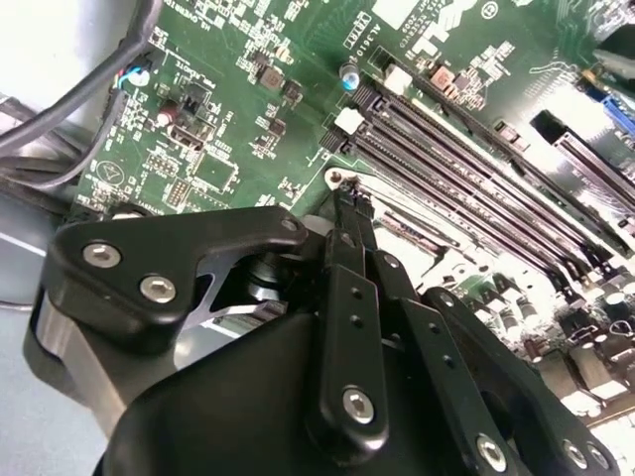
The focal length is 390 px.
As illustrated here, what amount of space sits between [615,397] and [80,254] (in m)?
0.278

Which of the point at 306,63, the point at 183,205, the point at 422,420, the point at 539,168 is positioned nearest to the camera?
the point at 422,420

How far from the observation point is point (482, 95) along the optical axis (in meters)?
0.150

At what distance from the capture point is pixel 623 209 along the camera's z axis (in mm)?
179

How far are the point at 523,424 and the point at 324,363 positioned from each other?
5.1 cm

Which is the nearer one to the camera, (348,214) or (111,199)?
(348,214)

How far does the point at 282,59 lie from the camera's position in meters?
0.145

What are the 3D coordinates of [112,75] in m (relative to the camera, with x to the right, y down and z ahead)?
(-0.065, -0.051, 0.124)

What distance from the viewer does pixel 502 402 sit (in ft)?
0.309

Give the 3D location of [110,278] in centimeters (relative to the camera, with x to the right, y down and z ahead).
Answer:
(-3.7, 0.8, 7.0)

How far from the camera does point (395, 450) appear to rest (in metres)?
0.066

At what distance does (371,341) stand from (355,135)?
0.098 m

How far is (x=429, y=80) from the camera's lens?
0.147 m

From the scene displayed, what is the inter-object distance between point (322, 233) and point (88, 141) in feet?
0.422

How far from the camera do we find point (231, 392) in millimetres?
64

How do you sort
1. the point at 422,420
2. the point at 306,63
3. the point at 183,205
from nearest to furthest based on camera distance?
the point at 422,420
the point at 306,63
the point at 183,205

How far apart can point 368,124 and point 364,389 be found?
11.0 centimetres

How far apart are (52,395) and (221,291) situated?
0.117 m

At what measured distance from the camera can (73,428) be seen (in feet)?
0.529

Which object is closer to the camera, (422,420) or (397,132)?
(422,420)

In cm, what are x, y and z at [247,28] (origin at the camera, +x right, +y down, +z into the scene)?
(-2.5, -7.4, 13.9)

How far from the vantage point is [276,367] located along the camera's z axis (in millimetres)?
73

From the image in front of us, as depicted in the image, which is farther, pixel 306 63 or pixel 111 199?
pixel 111 199
